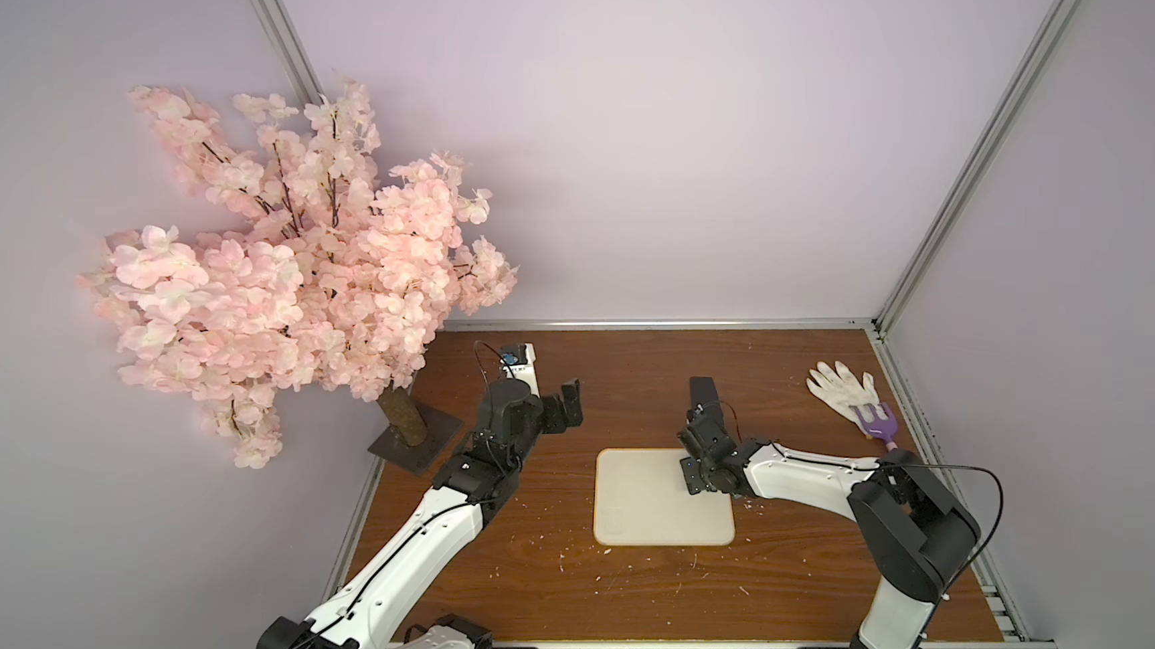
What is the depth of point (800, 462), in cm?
60.3
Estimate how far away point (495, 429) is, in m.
0.584
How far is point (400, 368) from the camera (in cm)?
73.7
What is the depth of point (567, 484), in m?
0.964
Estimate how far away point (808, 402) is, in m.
1.088
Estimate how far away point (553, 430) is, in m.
0.728
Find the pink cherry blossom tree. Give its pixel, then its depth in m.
(381, 257), 0.652 m
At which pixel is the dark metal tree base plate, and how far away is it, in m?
(389, 447), 1.024 m
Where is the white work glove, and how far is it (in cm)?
(834, 388), 110.3 cm
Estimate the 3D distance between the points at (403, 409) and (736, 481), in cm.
63.9
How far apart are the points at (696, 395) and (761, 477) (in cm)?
46.4
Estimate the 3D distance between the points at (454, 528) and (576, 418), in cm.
26.1
